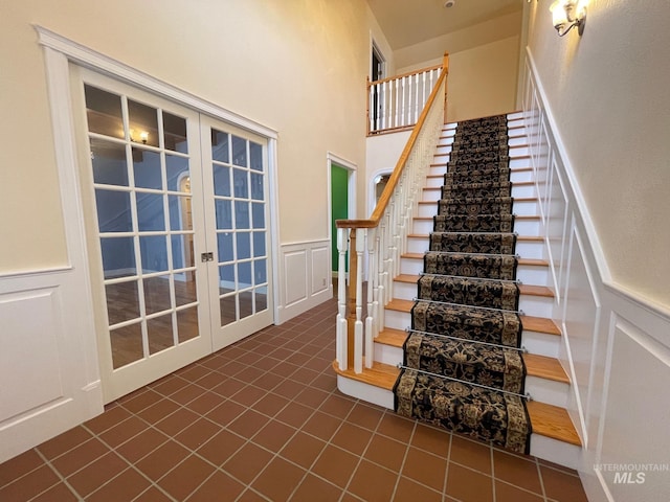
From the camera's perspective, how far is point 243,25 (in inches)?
99.6

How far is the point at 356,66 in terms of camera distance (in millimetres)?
4660

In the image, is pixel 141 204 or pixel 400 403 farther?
pixel 141 204

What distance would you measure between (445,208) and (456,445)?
2.11m

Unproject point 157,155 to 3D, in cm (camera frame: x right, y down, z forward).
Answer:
(-135, -73, 204)

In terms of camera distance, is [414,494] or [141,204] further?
[141,204]

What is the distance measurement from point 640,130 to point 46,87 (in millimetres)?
2720

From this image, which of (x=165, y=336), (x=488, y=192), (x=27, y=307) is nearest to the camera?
(x=27, y=307)

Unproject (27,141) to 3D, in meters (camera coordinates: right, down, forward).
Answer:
(-1.59, -0.57, 1.39)

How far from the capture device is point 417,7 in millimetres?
5266

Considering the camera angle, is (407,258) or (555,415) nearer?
(555,415)

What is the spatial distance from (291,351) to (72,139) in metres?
2.14

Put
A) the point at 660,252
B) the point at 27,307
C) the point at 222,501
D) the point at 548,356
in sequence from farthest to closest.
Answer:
the point at 548,356 → the point at 27,307 → the point at 222,501 → the point at 660,252

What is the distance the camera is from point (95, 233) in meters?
1.70

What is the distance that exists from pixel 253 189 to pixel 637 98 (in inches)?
107

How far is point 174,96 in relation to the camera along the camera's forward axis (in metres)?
2.02

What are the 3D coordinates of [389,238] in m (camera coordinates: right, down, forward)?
(0.44, -0.10, 2.13)

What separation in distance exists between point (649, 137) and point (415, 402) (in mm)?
1587

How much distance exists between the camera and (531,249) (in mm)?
2225

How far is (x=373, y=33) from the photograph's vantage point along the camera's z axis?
211 inches

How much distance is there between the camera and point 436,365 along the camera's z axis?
1.77 m

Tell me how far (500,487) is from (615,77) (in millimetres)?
1902

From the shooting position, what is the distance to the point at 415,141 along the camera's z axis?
8.57 feet
